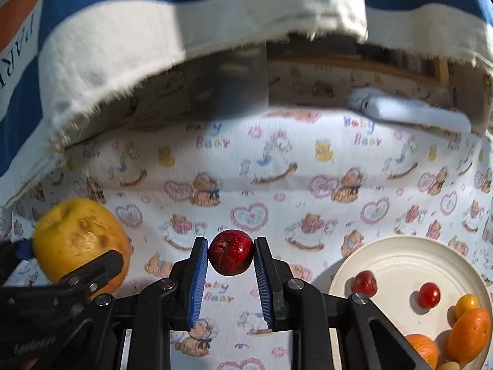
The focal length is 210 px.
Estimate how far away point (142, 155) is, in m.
0.181
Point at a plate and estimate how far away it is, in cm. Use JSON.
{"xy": [401, 263], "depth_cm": 16.2}
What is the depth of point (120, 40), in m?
0.068
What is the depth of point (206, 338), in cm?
14.3
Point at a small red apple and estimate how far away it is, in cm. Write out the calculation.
Position in the image: (231, 249)
Edges: (231, 229), (231, 275)
Span in the image = 275 - 229 = 46 px
Physical span ≈ 2.6 cm
Depth = focal length · physical span / span in the image = 210 · 2.6 / 46 = 11.9 cm
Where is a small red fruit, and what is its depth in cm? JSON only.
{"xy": [365, 282], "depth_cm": 14.2}
